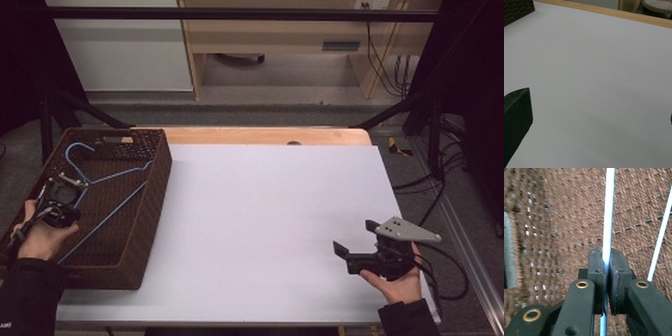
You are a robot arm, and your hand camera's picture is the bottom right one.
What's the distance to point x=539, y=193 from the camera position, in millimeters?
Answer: About 217 millimeters.
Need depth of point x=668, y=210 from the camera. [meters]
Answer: About 0.165 meters.
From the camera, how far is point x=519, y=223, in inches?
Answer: About 6.6 inches.
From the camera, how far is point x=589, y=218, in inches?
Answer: About 8.0 inches.
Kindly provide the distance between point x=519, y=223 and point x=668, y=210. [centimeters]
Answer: About 16.4 centimeters.
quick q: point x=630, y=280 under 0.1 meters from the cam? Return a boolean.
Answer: True
